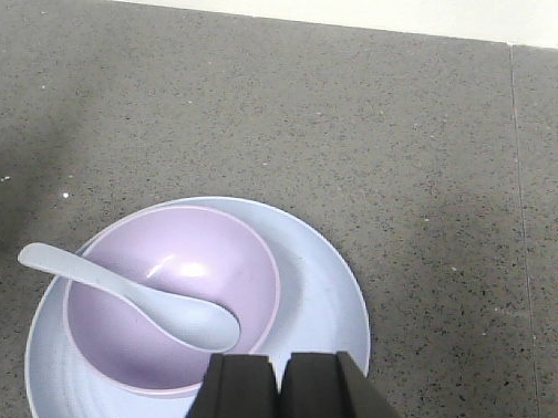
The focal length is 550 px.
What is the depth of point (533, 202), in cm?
45.5
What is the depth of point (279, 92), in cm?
53.2
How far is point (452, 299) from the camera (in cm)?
40.3
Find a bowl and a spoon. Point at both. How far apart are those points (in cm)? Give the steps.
Bowl: at (184, 249), depth ≈ 39.4 cm
Spoon: at (198, 323), depth ≈ 37.6 cm
Difference across the image ≈ 5.3 cm
Depth difference = 39.4 − 37.6 = 1.8 cm
Total distance = √(difference across the image² + depth difference²) = √(5.3² + 1.8²) = 5.6 cm
